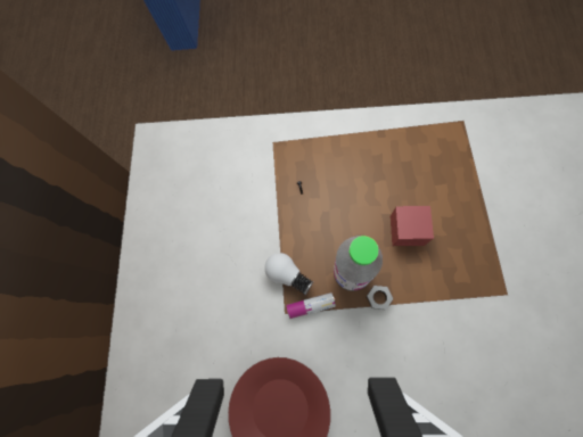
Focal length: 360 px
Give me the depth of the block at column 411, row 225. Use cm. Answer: 51.3 cm
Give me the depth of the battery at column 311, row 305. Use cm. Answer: 52.0 cm
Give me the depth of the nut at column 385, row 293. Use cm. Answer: 52.0 cm
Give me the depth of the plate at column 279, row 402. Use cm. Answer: 50.2 cm
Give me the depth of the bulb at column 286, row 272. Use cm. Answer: 51.8 cm
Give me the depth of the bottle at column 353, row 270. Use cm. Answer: 41.1 cm
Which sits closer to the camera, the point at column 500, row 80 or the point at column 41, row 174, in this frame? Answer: The point at column 41, row 174
